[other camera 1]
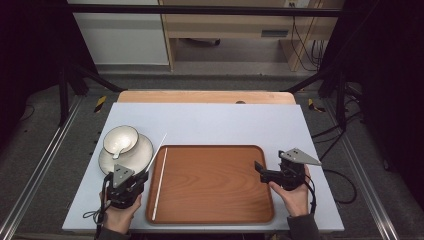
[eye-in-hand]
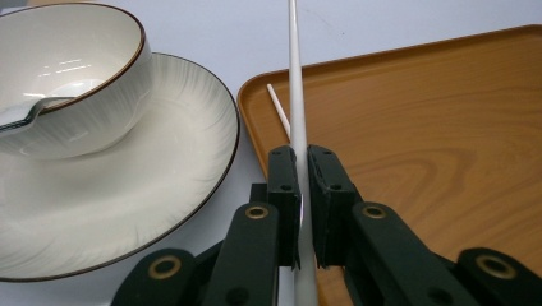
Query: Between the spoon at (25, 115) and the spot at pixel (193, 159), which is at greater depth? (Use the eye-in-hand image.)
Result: spot at pixel (193, 159)
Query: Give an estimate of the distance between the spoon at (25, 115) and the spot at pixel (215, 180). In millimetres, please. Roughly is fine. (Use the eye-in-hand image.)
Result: 88
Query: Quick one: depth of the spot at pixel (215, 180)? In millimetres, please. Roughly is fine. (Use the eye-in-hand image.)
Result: 161
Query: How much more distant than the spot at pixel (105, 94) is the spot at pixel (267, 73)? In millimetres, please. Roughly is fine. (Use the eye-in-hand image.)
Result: 101
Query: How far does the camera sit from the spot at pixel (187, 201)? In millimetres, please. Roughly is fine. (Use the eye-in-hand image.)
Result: 168
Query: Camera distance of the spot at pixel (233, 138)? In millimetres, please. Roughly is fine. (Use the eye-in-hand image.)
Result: 177
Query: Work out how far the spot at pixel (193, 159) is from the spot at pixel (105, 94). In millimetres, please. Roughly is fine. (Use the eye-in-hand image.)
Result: 69
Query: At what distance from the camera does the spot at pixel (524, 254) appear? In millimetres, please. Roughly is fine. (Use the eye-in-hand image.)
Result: 162
